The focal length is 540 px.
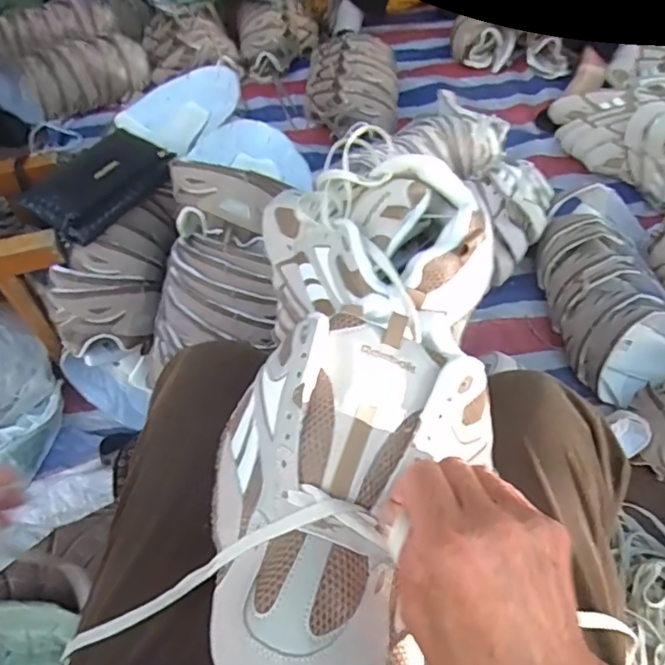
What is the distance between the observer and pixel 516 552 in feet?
0.726

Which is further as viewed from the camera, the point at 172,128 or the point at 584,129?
the point at 584,129

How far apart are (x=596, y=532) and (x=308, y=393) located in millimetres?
235

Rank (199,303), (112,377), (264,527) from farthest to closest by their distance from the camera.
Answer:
(112,377) → (199,303) → (264,527)

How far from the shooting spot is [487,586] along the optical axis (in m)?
0.212

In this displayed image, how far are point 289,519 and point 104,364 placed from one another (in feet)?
2.093

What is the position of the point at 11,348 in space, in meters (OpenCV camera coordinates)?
(-0.493, 0.024, 0.825)

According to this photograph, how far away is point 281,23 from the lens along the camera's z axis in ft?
4.316

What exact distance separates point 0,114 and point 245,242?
1111 mm

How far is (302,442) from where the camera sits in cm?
30.1

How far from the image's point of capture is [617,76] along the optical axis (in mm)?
1197

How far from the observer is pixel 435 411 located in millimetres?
304

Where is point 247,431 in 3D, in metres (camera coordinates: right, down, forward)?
(-0.053, 0.062, 0.337)

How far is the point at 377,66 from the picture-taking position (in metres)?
1.205

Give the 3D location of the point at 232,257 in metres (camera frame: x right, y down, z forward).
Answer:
(-0.140, -0.104, 0.751)

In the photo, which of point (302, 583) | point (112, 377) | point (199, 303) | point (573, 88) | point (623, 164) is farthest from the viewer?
point (573, 88)

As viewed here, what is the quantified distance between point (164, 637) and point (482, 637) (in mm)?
226

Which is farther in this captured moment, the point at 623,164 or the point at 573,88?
the point at 573,88

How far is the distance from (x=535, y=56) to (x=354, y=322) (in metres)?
1.323

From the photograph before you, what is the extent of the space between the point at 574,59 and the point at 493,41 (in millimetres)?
201

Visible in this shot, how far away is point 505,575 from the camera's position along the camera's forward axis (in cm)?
21.6

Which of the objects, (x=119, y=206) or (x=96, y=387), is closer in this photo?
(x=119, y=206)

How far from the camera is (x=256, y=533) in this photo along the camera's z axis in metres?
0.300
